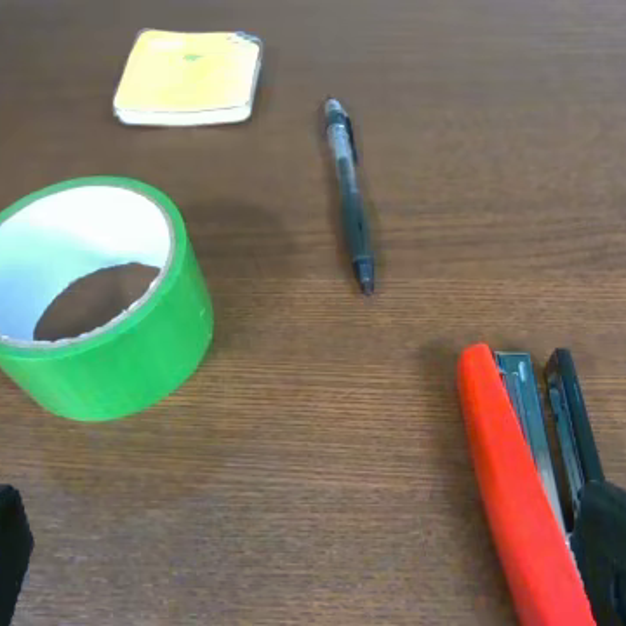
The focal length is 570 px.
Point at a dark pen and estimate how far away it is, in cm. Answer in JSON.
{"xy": [339, 136], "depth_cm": 30.7}
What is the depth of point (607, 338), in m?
0.23
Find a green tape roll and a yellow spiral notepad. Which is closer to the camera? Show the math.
Green tape roll: at (96, 223), depth: about 24.6 cm
Yellow spiral notepad: at (190, 75), depth: about 34.6 cm
Comparison: 24.6 < 34.6
Closer: green tape roll
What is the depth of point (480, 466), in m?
0.19
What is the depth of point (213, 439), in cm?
21.9
